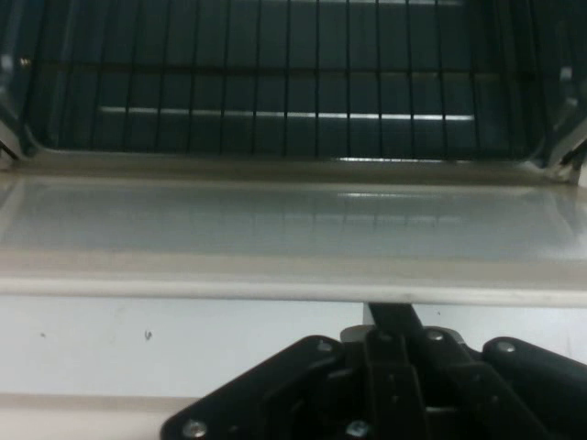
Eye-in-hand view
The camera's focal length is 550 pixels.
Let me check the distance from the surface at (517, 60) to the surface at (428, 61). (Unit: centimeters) Best guess: 6.5 cm.
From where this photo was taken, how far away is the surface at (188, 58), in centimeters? Depth: 44.0 cm.
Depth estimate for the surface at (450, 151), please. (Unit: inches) About 16.3 in from the camera.
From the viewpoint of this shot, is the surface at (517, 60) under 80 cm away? yes
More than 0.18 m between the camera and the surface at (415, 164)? yes
